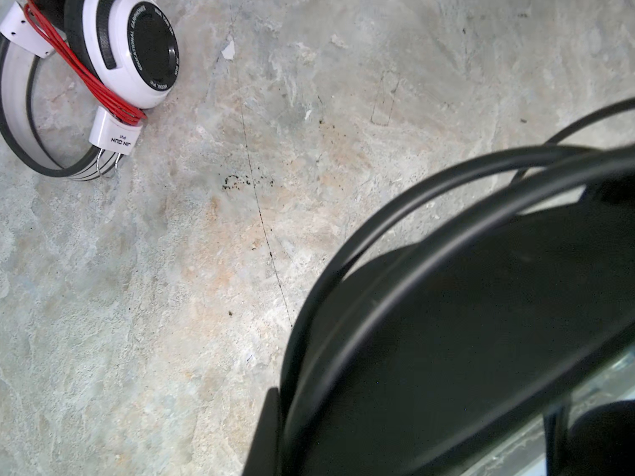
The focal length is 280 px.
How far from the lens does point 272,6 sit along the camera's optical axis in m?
0.314

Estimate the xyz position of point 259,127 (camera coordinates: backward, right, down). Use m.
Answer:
(-0.308, -0.066, -0.114)

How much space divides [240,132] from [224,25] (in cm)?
11.7

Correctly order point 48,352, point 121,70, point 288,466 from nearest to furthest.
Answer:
point 288,466
point 121,70
point 48,352

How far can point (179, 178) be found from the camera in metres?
0.303

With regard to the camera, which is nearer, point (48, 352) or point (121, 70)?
point (121, 70)

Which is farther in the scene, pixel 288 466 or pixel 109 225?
pixel 109 225

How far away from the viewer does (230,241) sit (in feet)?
0.991

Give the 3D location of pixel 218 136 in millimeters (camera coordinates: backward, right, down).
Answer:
(-306, -111, -105)

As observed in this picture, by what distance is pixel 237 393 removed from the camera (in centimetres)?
29.6

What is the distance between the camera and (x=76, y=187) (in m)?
0.299

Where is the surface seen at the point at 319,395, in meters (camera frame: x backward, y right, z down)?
(-0.060, 0.000, 0.031)

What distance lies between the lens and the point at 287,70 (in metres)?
0.311

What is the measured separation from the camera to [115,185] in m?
0.300

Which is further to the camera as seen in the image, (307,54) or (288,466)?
(307,54)

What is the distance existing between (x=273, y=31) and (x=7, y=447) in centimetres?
53.6

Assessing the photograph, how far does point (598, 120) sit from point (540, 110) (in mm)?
55

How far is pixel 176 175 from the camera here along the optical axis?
11.93 inches

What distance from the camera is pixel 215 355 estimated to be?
0.297 metres

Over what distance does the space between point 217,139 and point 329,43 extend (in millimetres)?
157

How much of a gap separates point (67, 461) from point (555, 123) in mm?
624

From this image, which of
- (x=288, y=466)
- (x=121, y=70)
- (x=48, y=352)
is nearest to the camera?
(x=288, y=466)

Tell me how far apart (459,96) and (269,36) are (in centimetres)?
21.2
